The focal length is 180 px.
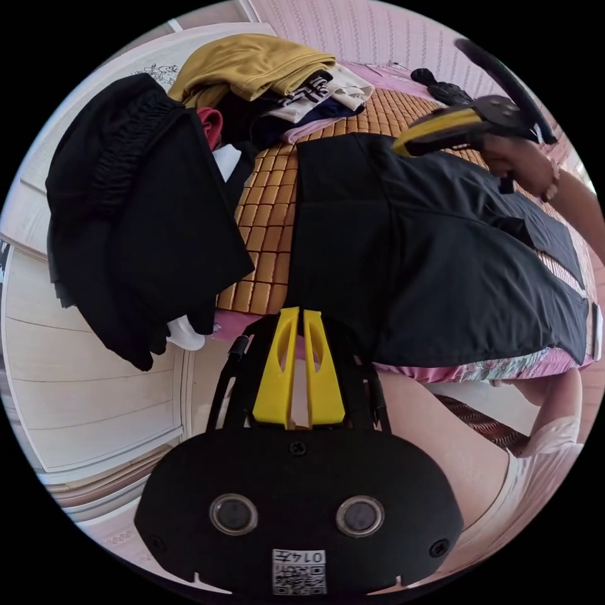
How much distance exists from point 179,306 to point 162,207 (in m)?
0.105

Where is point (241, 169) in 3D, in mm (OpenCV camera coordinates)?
(-99, -216, 214)

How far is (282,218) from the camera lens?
9.02 inches

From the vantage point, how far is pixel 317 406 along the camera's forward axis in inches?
2.54

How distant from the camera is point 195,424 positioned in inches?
33.40

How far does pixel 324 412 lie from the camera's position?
0.062m

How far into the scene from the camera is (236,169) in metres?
0.212

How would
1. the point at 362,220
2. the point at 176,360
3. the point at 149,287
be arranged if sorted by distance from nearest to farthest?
the point at 149,287 → the point at 362,220 → the point at 176,360

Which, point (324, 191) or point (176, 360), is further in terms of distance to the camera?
point (176, 360)

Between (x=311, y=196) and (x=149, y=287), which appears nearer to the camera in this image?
(x=149, y=287)

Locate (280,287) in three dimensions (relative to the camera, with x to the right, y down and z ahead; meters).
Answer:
(-0.030, -0.027, 0.216)

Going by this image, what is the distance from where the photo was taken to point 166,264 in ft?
0.465

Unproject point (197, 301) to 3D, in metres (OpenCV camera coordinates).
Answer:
(-0.113, -0.008, 0.167)

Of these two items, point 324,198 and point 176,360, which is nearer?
point 324,198

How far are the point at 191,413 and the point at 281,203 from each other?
1199mm

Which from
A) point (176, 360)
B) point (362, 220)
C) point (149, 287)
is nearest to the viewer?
point (149, 287)

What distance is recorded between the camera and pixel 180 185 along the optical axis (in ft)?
0.409

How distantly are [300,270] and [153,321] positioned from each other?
0.639ft

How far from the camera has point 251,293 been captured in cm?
22.0

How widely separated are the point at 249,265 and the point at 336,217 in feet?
0.414

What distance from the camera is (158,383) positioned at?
634mm

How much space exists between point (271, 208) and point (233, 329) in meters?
0.184

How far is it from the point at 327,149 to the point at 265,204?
145mm
